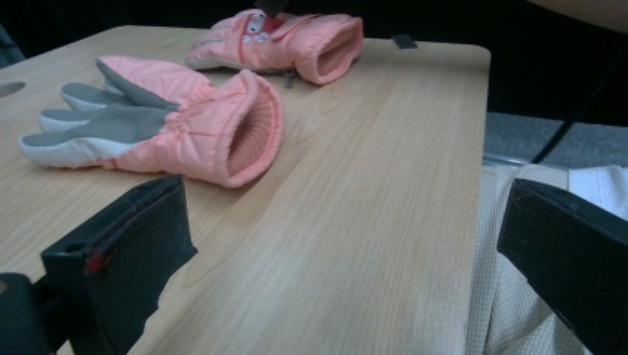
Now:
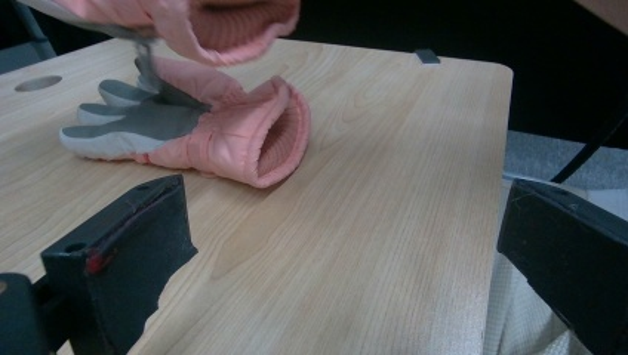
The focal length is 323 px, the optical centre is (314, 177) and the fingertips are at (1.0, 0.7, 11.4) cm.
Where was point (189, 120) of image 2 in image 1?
[157, 121]
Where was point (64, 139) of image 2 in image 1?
[25, 149]
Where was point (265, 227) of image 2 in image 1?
[240, 228]
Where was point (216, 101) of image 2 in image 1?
[184, 99]
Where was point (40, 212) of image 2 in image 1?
[0, 228]
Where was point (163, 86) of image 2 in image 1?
[129, 87]
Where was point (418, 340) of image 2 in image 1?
[399, 337]
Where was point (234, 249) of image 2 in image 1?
[208, 253]
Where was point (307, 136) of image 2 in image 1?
[281, 131]
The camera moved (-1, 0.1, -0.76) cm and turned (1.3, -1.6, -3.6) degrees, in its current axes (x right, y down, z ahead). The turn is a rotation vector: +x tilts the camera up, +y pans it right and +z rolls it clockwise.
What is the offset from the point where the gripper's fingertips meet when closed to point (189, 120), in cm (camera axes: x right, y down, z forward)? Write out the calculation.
Match in image 1: (157, 121)
Lens distortion: small
Corrected for the turn = (157, 121) rotated by (-1.3, 1.6, 3.6) degrees = (172, 120)
Shift in x = 172 − 189 = -17 px
Pixels from centre = 172 − 314 = -142 px
Depth = (focal length × move right − pixels from centre × move ahead) ÷ shift = (323 × (-1) − (-142) × (-0.76)) ÷ (-17) = (-323 − 107.92) ÷ (-17) = -430.92 ÷ (-17) = 25.3 cm
Right of the camera = (x − centre x) × depth ÷ focal length = (189 − 314) × 25.3 ÷ 323 = -9.8 cm
Down from the camera = (y − centre y) × depth ÷ focal length = (120 − 177) × 25.3 ÷ 323 = -4.5 cm
From the fingertips = (right, down, depth) − fingertips = (-9.8, -4.5, 25.3) − (1.0, 0.7, 11.4) = (-10.8, -5.2, 13.9) cm
Would closing now pinch that exact spot? no
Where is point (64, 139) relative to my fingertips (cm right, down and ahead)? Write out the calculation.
Match in image 1: (25, 149)
Lens distortion: small
Corrected for the turn = (25, 149) rotated by (-1.3, 1.6, 3.6) degrees = (43, 140)
Shift in x = 43 − 64 = -21 px
Pixels from centre = 43 − 314 = -271 px
Depth = (focal length × move right − pixels from centre × move ahead) ÷ shift = (323 × (-1) − (-271) × (-0.76)) ÷ (-21) = (-323 − 205.96) ÷ (-21) = -528.96 ÷ (-21) = 25.2 cm
Right of the camera ≈ -19.7 cm
Down from the camera ≈ -3.0 cm
From the fingertips = (right, down, depth) − fingertips = (-19.7, -3.0, 25.2) − (1.0, 0.7, 11.4) = (-20.7, -3.7, 13.8) cm
Would closing now pinch that exact spot? no
